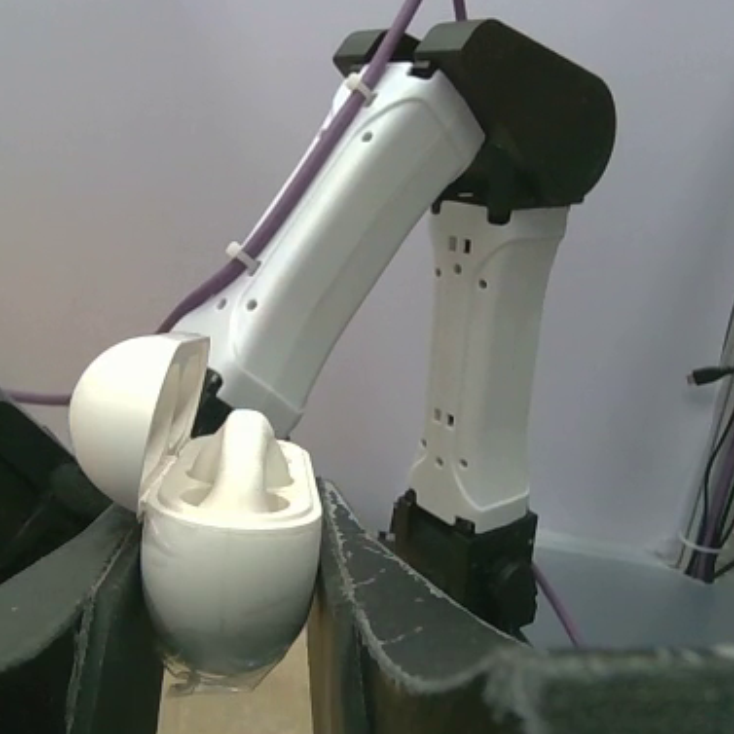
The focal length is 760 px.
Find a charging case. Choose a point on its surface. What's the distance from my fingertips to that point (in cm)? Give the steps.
Where the fingertips would meet: pixel (239, 501), depth ≈ 14.8 cm
Charging case: pixel (226, 501), depth ≈ 11.1 cm
Ahead = object depth − fingertip depth = 11.1 − 14.8 = -3.7 cm
Right of the fingertips ≈ 0.0 cm
Down from the fingertips ≈ -0.6 cm
Total distance = √(ahead² + right² + down²) = √((-3.7)² + 0.0² + (-0.6)²) = 3.7 cm
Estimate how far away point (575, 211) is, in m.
0.711
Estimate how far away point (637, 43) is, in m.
0.666
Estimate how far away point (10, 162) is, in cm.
79.6
